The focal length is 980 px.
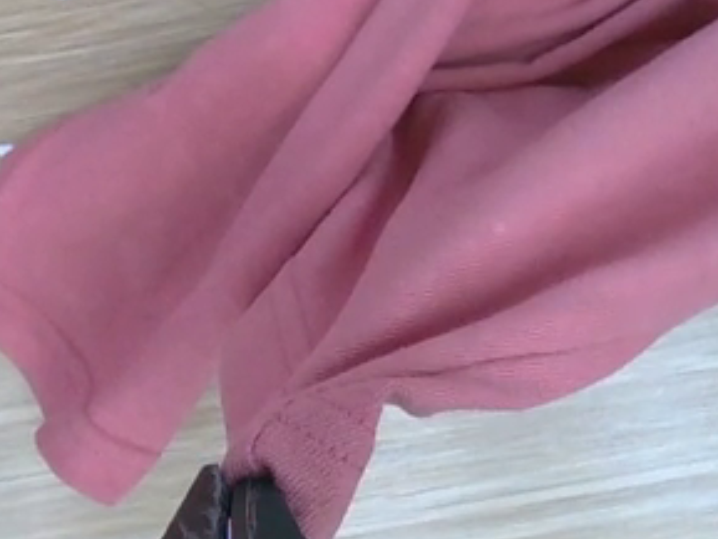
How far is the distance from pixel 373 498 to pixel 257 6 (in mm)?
157

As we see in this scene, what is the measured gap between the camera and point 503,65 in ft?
0.980

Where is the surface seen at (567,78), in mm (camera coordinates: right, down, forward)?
(60, -55, 301)

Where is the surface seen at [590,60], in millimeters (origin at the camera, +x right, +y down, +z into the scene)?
(66, -60, 300)

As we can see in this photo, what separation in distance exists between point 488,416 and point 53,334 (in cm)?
13.9

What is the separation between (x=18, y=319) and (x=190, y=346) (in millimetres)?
55

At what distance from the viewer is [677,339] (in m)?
0.319

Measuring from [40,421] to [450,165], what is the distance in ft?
0.490

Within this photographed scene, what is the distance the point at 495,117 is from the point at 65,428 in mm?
157

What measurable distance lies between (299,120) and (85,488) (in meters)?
0.129

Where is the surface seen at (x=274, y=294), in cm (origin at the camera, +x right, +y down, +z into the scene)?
(-2.5, 0.8, 28.7)

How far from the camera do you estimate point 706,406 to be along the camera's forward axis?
0.321 metres

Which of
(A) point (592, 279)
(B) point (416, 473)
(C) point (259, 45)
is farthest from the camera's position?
(B) point (416, 473)

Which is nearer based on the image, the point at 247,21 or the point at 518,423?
the point at 247,21

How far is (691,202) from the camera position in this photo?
276 mm

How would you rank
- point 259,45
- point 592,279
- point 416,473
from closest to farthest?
point 592,279, point 259,45, point 416,473

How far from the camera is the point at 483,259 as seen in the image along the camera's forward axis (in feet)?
0.816

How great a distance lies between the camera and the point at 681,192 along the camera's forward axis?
27.4 centimetres

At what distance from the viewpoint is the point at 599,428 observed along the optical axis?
0.318m

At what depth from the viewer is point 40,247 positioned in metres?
0.289

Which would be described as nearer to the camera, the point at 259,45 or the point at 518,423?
the point at 259,45

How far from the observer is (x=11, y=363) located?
11.78 inches
